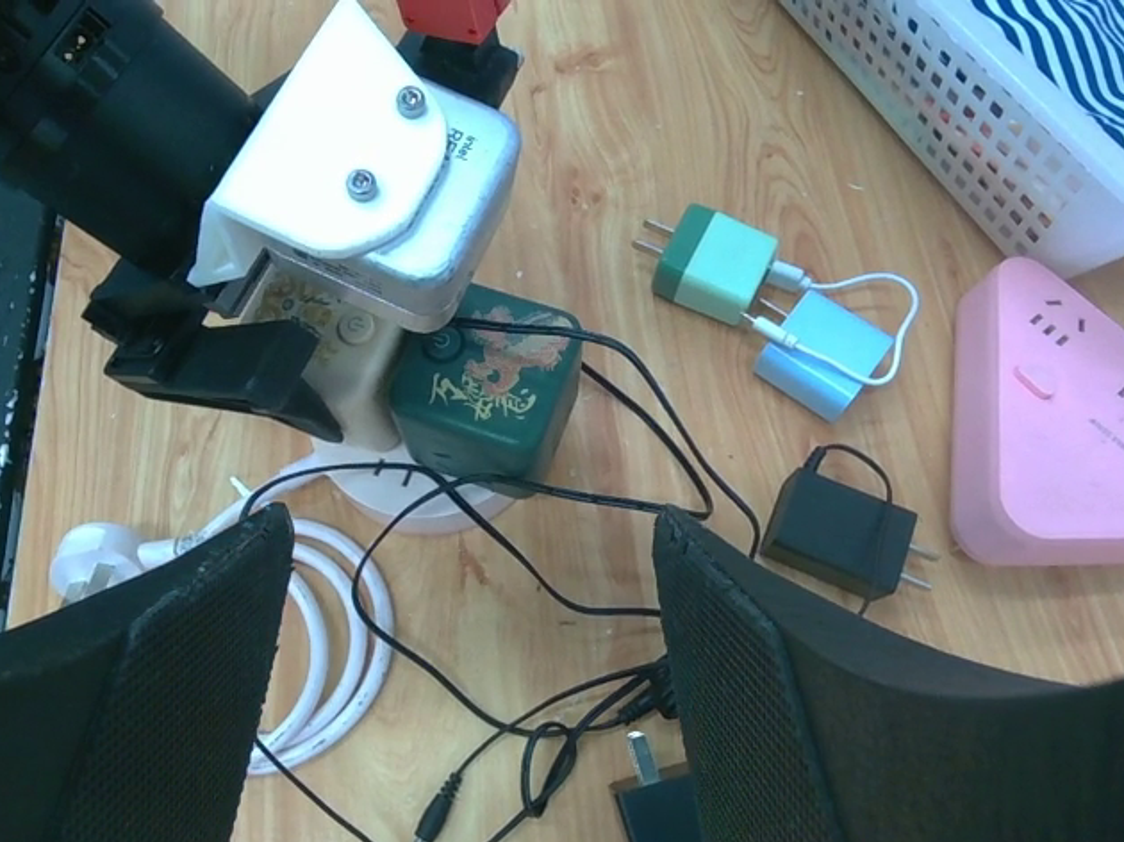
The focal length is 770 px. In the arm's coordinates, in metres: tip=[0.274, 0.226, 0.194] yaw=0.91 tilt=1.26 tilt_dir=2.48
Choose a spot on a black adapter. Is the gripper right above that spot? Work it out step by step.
Black adapter: at (837, 527)
Going straight down, the gripper lands at: (495, 636)
Offset right in the picture ≈ 0.134 m
Offset up in the picture ≈ 0.037 m
Picture right, in the arm's axes = (cos(yaw), sin(yaw)) = (cos(0.91), sin(0.91)) = (0.614, 0.790)
Picture up, in the arm's axes = (-sin(yaw), cos(yaw)) = (-0.790, 0.614)
Move = offset right * picture right + offset up * picture up = 0.134 * (0.614, 0.790) + 0.037 * (-0.790, 0.614) = (0.053, 0.129) m
New position = tip + move = (0.274, 0.226) + (0.053, 0.129) = (0.327, 0.355) m
Length of the move = sqrt(0.053^2 + 0.129^2) = 0.139 m
Lined up (within 0.02 m)? 0.139 >= 0.02, so no
